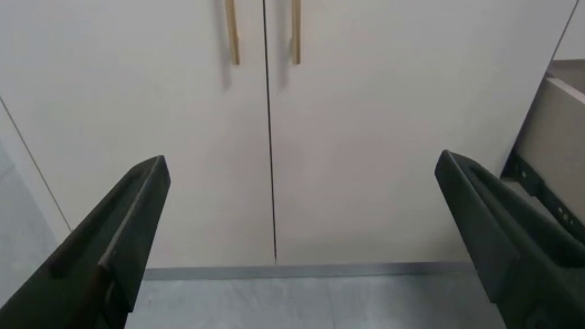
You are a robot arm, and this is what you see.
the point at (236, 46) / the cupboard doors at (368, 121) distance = 239 mm
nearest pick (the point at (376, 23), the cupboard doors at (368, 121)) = The point at (376, 23)
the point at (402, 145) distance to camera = 620 mm
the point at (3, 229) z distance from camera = 565 mm
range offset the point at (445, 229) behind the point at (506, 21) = 231 mm
